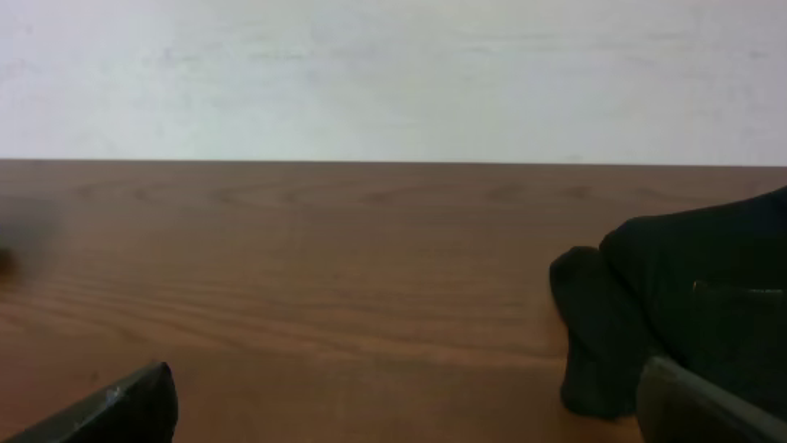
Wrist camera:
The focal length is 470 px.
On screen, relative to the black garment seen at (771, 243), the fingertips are lower.
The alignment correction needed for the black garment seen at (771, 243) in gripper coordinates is 255 mm right and 74 mm down.
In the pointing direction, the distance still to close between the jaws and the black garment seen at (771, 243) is 219 mm.
